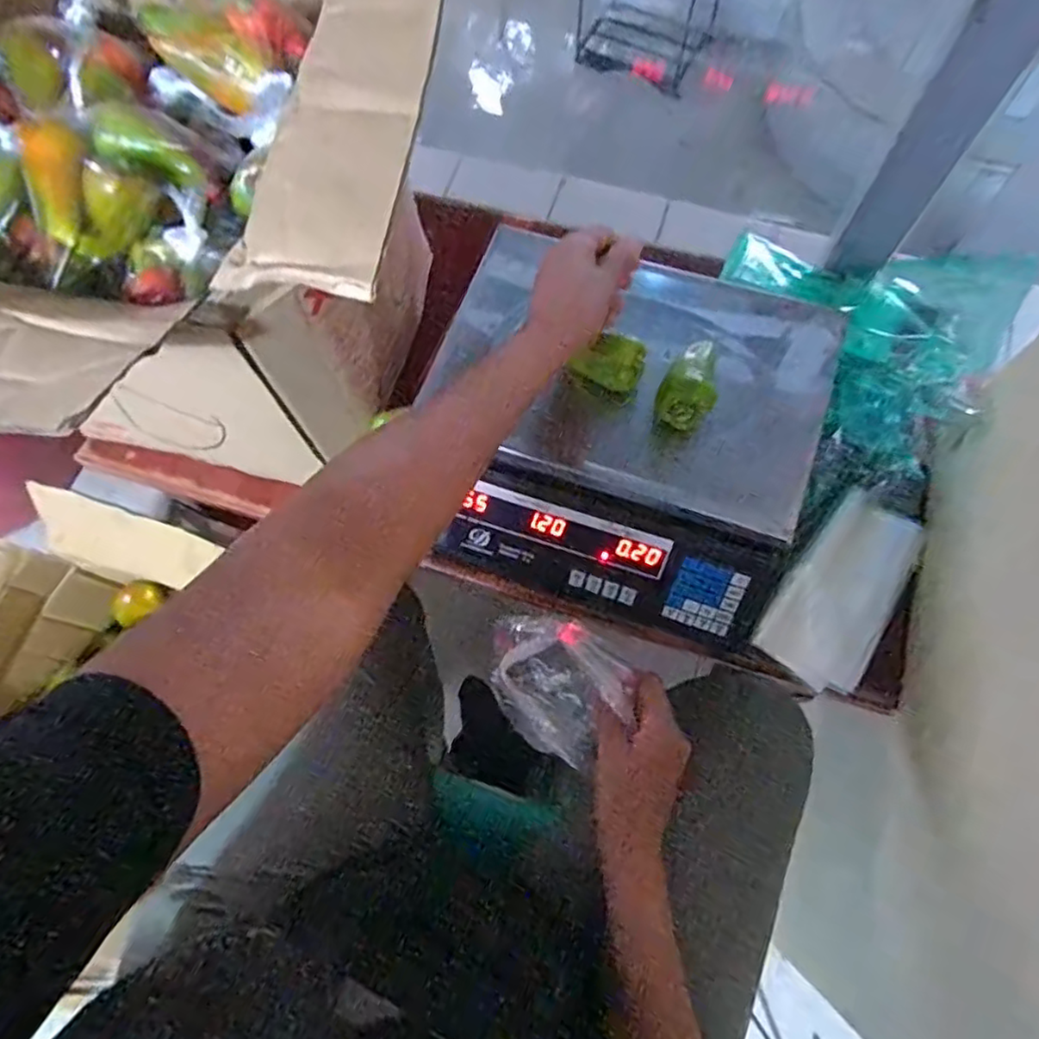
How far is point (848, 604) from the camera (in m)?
0.575
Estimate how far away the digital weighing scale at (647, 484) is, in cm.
58.0
